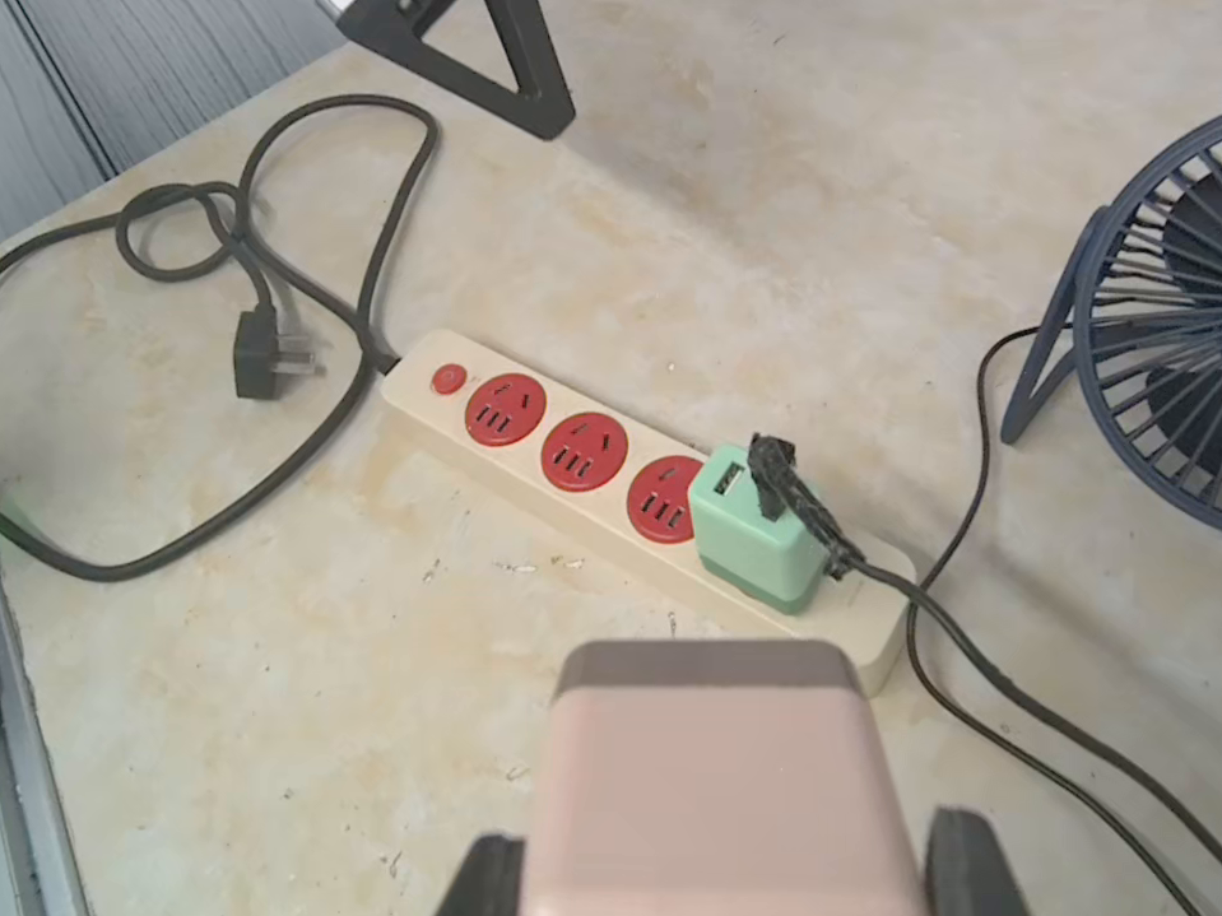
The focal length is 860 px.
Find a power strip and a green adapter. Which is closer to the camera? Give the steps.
Power strip: pixel (523, 432), depth: about 35.5 cm
Green adapter: pixel (761, 549), depth: about 26.8 cm
Depths: 26.8 < 35.5
Closer: green adapter
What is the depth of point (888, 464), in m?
0.345
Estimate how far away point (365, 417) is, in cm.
41.5
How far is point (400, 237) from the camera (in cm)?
49.0
